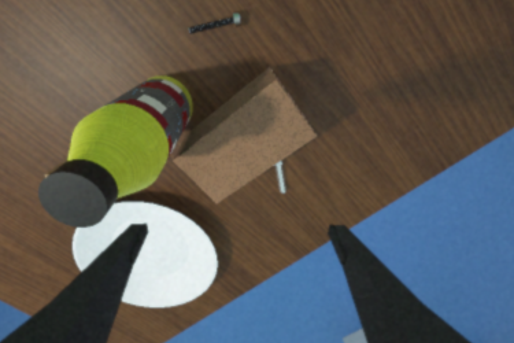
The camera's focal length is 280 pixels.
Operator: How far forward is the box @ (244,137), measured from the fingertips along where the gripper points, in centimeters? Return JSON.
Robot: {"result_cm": 11.3}
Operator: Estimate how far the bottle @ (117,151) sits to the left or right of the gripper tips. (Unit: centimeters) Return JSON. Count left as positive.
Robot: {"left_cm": 6.2}
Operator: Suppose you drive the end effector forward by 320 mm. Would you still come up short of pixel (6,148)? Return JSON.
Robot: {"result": false}
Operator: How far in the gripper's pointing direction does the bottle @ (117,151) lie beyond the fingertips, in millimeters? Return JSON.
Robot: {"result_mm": 39}
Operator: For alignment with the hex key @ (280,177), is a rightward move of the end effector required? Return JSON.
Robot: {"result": true}
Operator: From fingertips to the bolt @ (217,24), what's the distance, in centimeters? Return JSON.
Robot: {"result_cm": 18.4}
